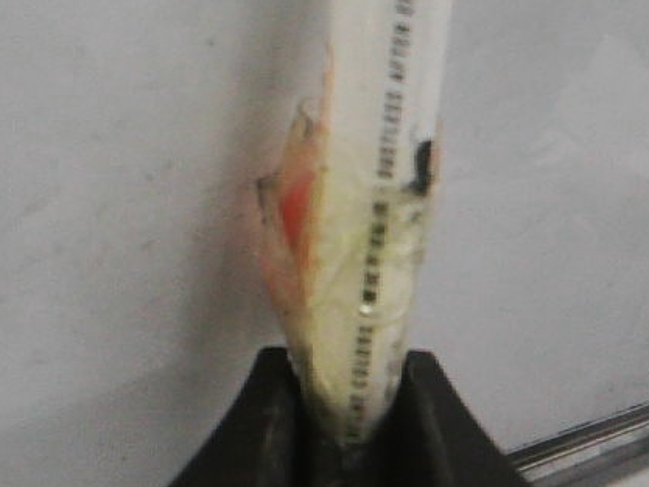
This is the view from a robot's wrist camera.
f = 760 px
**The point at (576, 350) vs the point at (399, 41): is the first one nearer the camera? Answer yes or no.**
No.

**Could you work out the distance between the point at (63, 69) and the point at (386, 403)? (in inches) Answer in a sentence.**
Between the point at (63, 69) and the point at (386, 403), the distance is 2.3 inches.

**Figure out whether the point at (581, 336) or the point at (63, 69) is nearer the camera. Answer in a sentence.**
In the depth comparison of the point at (63, 69) and the point at (581, 336), the closer one is the point at (63, 69).

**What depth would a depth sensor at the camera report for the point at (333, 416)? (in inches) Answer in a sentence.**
Seen from the camera, the point at (333, 416) lies at a depth of 4.1 inches.

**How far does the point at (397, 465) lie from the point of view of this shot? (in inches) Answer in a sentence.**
Measured from the camera, the point at (397, 465) is 4.0 inches away.

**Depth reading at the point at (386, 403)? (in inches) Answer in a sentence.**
The z-distance from the camera to the point at (386, 403) is 4.1 inches.

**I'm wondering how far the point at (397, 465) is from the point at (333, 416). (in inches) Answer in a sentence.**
The Euclidean distance from the point at (333, 416) to the point at (397, 465) measures 0.4 inches.

